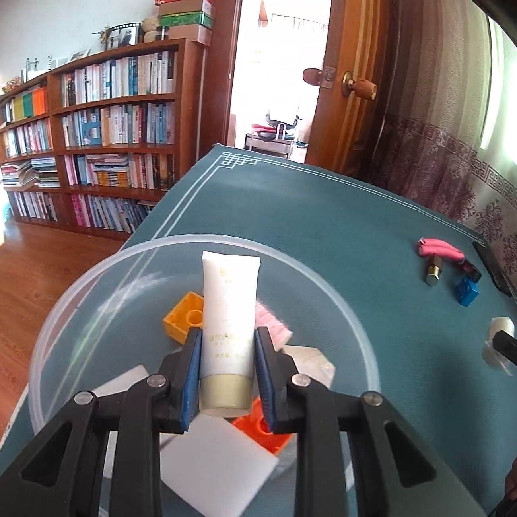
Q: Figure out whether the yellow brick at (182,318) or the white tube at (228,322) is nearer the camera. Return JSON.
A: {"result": "white tube"}
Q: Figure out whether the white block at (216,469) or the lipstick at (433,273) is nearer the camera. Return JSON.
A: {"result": "white block"}
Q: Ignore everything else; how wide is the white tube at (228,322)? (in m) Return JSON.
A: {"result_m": 0.024}
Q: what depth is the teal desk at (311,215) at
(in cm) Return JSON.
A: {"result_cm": 31.6}
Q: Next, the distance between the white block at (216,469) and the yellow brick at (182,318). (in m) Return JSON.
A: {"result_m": 0.100}
